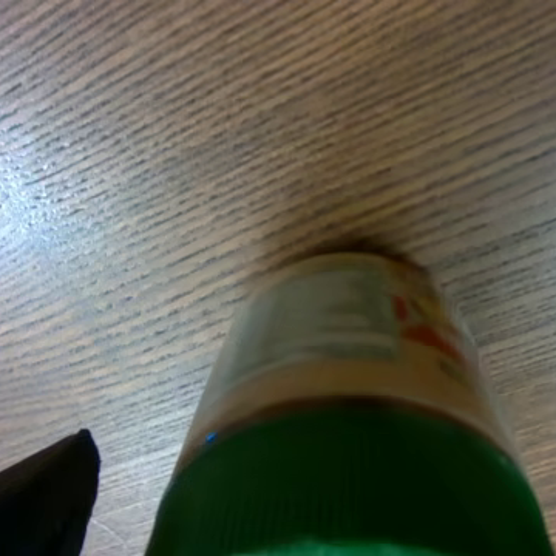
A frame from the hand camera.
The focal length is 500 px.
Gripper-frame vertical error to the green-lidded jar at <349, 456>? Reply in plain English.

It's 21 mm up.

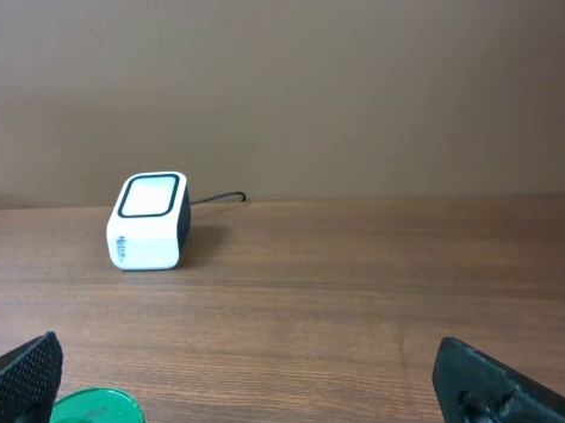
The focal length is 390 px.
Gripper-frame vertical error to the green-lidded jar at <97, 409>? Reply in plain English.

It's 112 mm down.

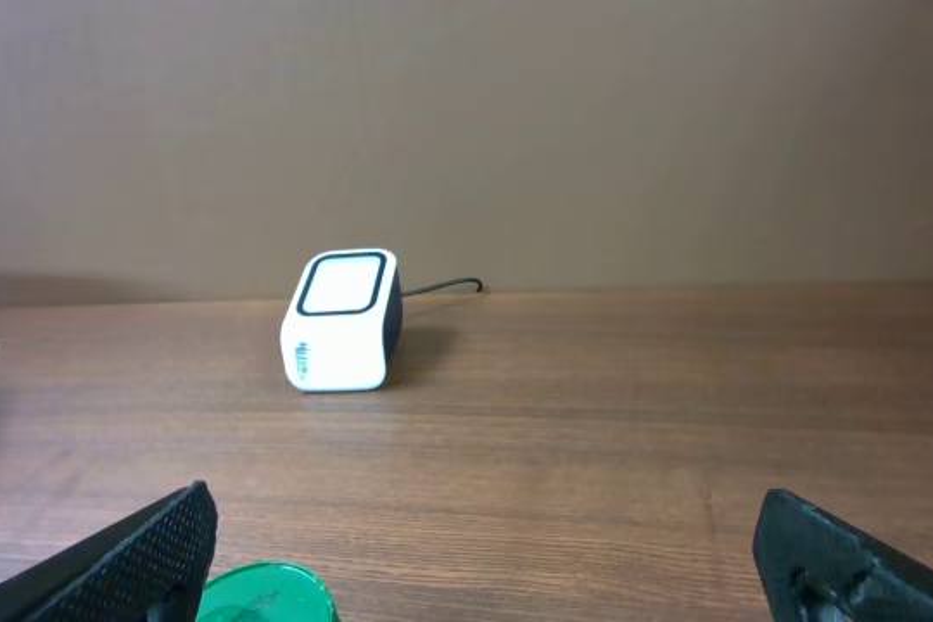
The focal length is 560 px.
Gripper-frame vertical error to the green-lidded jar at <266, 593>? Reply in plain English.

It's 112 mm down.

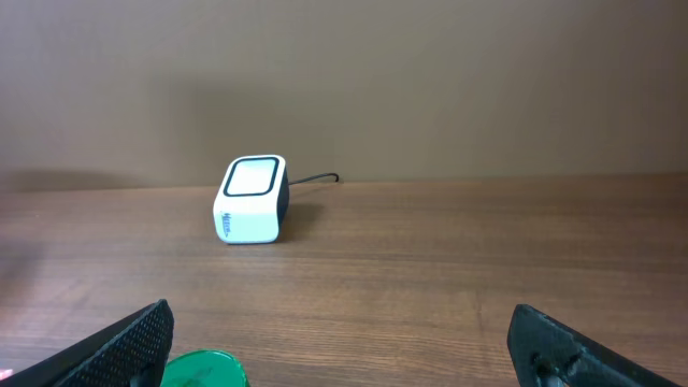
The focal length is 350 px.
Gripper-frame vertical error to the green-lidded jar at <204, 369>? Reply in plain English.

It's 112 mm down.

